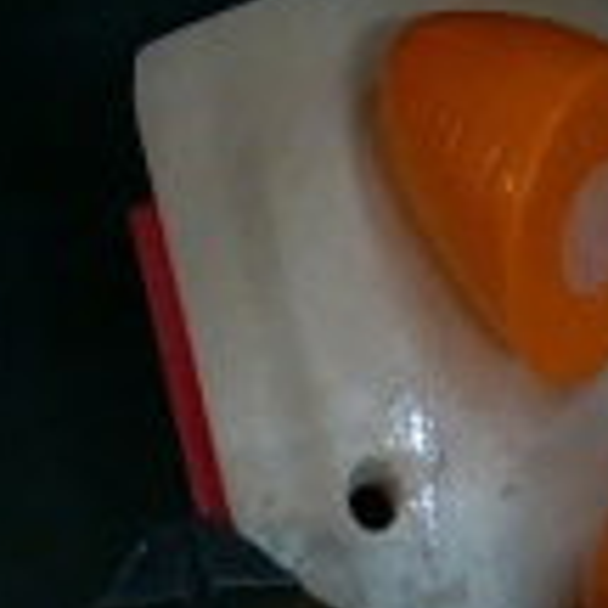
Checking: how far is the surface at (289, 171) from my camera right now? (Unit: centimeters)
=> 15.1cm
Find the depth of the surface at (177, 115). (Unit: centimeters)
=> 15.3cm
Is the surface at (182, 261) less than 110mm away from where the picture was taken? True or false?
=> false
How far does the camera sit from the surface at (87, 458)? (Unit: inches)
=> 9.6in
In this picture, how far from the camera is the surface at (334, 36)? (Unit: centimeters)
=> 15.8cm
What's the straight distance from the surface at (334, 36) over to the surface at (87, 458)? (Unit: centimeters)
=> 12.6cm
